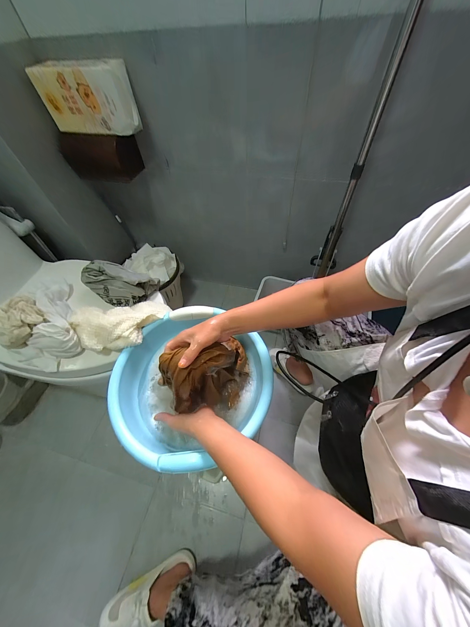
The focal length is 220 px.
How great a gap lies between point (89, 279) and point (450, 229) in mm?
684

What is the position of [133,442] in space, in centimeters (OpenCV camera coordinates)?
(-19.0, 24.0, 41.2)

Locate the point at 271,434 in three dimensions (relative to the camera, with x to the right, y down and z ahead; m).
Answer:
(0.136, 0.447, 0.815)

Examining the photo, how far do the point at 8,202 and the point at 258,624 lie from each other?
1.161 metres

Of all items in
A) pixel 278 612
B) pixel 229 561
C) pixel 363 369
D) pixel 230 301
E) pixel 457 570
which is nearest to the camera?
pixel 457 570

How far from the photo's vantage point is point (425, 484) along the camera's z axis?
175 millimetres

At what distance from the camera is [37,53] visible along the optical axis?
604mm

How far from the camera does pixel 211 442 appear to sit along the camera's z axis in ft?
1.214

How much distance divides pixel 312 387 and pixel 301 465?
32.7 cm

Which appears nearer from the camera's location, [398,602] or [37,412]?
[398,602]

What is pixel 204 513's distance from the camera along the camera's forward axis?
0.693 m

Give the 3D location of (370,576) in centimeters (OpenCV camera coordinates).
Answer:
(9.9, 19.3, 16.1)

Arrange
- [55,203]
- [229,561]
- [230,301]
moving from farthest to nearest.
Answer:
[230,301] > [55,203] > [229,561]

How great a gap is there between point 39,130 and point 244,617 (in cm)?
117.0

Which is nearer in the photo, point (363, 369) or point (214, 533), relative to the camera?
point (363, 369)

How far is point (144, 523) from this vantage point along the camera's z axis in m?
0.666

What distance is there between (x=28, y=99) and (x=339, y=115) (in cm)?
89.9

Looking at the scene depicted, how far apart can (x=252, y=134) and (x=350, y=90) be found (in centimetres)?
37.4

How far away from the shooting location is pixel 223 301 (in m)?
1.171

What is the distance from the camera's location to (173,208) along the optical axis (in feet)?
3.158

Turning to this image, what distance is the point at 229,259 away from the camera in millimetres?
1250

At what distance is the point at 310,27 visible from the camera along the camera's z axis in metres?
0.442
